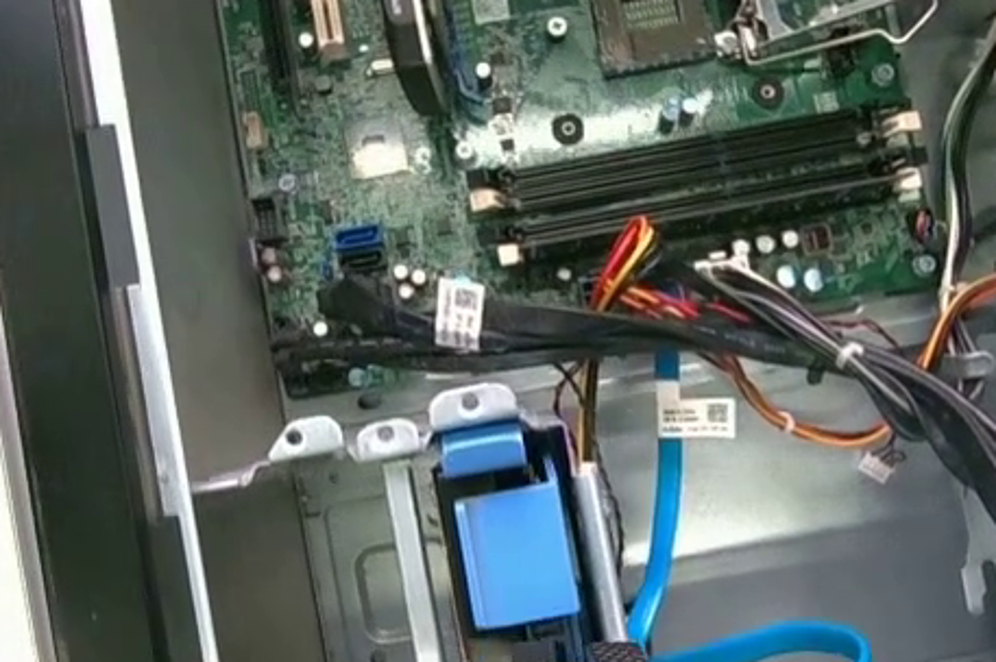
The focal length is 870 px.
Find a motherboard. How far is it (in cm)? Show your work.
Location: (515, 35)
Edges: (229, 77), (893, 45)
Size in pixels = sqrt((893 - 229)^2 + (77 - 45)^2) = 665 px
True size ≈ 24.6 cm
Depth = focal length * true size / size in pixels = 870 * 24.6 / 665 = 32.2 cm
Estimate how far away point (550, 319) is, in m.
0.241
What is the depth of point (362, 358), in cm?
26.4
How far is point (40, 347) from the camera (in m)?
0.159
